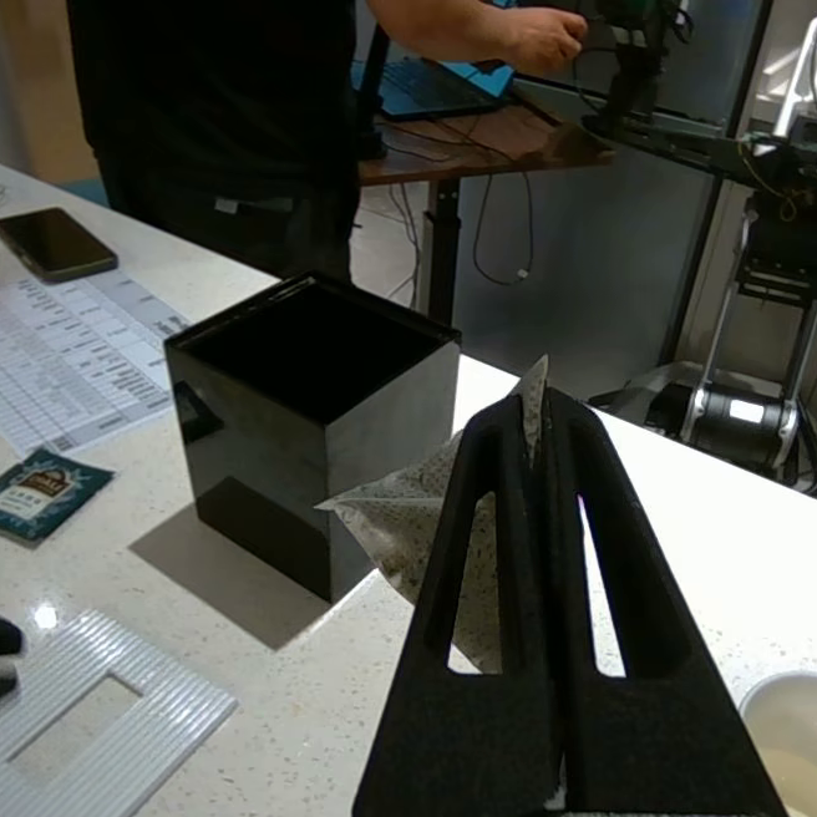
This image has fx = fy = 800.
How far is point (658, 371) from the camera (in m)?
1.587
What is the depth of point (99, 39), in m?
0.881
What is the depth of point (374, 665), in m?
0.507
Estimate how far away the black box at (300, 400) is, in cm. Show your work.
True span: about 19.7 cm
Endpoints: (221, 532), (365, 293)
Span in pixels = sqrt((365 - 221)^2 + (532 - 293)^2) = 279 px
Distance from the camera = focal length * true span / span in pixels = 800 * 19.7 / 279 = 56.5 cm
